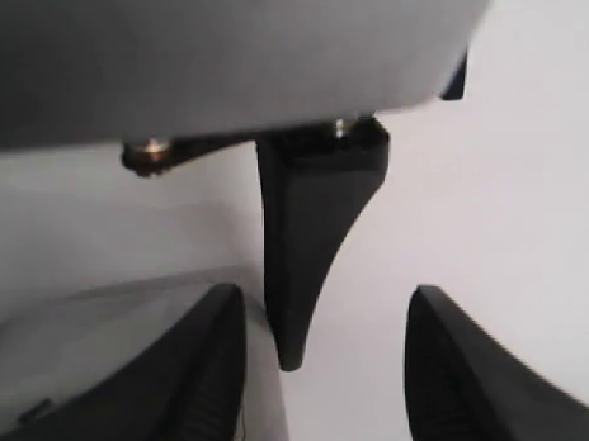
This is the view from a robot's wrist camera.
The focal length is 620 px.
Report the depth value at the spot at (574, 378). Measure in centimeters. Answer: ~18.8 centimeters
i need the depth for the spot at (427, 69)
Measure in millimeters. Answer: ~60 millimeters
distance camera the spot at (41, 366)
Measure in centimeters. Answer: ~15.1 centimeters
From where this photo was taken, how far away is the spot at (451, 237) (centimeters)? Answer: ~20.7 centimeters
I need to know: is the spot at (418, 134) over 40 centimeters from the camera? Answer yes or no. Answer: no
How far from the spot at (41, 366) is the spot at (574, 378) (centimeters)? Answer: ~14.8 centimeters
